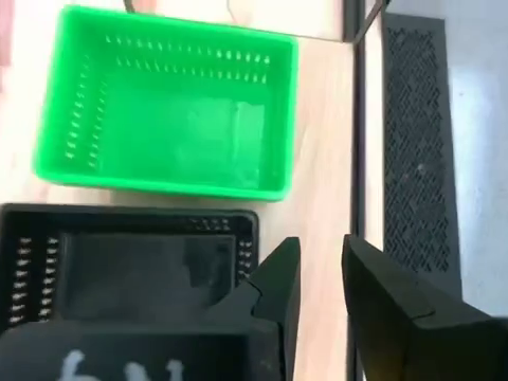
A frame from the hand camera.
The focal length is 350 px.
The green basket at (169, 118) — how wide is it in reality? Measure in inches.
Maybe 6 in.
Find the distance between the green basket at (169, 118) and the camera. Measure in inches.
It's 11 in away.
